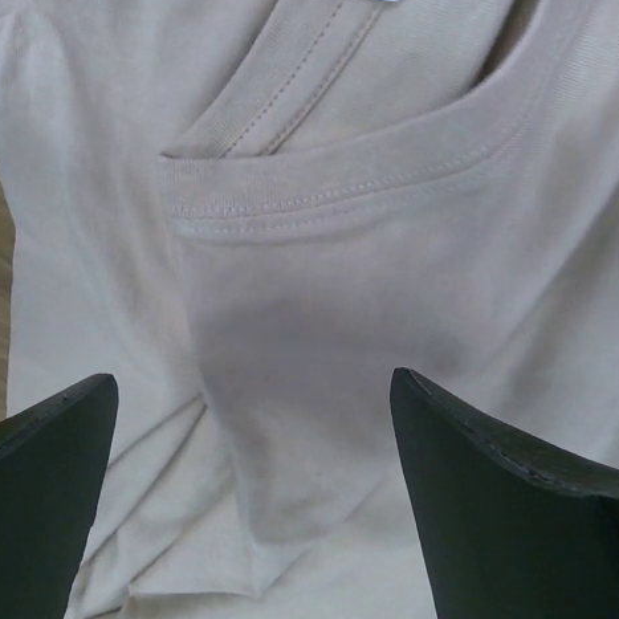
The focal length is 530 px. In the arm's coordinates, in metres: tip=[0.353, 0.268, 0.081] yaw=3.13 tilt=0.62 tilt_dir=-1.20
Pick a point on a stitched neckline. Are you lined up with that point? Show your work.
Stitched neckline: at (334, 191)
Spot straight below the gripper: (291, 328)
Error right in the picture: about 0.015 m
Error up in the picture: about 0.050 m
Picture right, in the arm's axes = (cos(yaw), sin(yaw)) = (cos(3.13), sin(3.13)) = (-1.000, 0.012)
Picture up, in the arm's axes = (-sin(yaw), cos(yaw)) = (-0.012, -1.000)
Move = error right * picture right + error up * picture up = 0.015 * (-1.000, 0.012) + 0.050 * (-0.012, -1.000) = (-0.016, -0.050) m
Target = tip + move = (0.353, 0.268) + (-0.016, -0.050) = (0.337, 0.218) m
Distance to move = sqrt((-0.016)^2 + (-0.050)^2) = 0.052 m
Lined up (within 0.02 m)? 0.052 >= 0.02, so no
